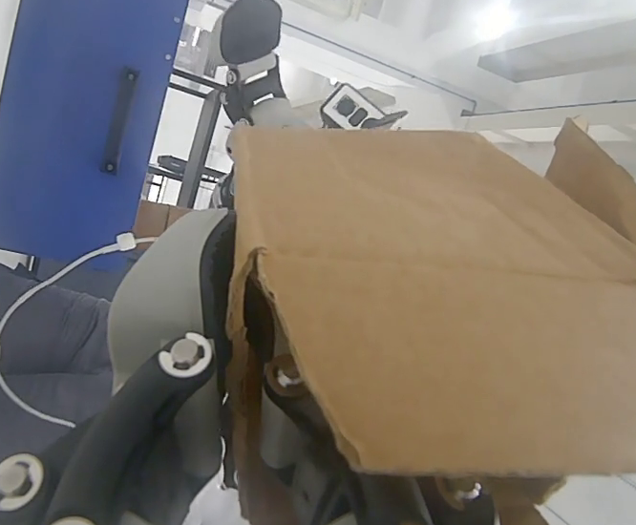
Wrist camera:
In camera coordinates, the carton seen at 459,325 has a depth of nine centimetres.
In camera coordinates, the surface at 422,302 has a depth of nine centimetres.
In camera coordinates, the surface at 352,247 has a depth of ten centimetres.
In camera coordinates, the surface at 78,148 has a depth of fifty-five centimetres.
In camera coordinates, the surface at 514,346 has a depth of nine centimetres.
